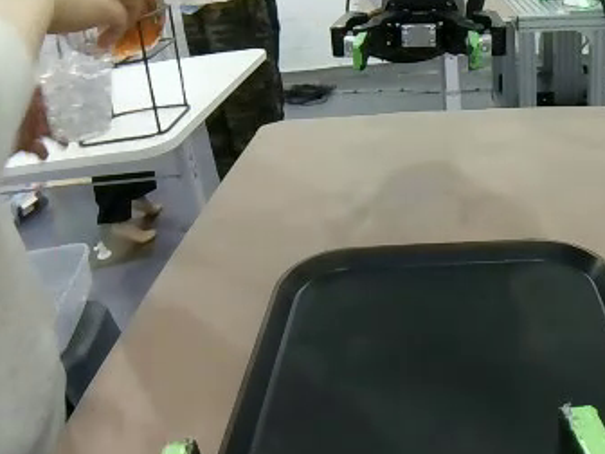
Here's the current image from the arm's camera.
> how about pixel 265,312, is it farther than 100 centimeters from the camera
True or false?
False
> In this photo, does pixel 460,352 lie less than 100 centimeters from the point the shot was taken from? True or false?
True
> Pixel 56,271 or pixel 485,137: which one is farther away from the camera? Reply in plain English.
Measured from the camera, the farther of pixel 56,271 and pixel 485,137 is pixel 56,271.
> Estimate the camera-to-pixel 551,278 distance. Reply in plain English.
The range from the camera to pixel 551,278 is 48.8 centimeters.
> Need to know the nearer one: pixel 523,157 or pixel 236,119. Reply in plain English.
Looking at pixel 523,157 and pixel 236,119, what sits nearer the lens is pixel 523,157.
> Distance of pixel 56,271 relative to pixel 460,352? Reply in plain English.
The segment joining pixel 460,352 and pixel 56,271 has a length of 121.1 centimeters.
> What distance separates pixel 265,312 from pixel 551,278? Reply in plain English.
The segment joining pixel 265,312 and pixel 551,278 has a length of 22.7 centimeters.
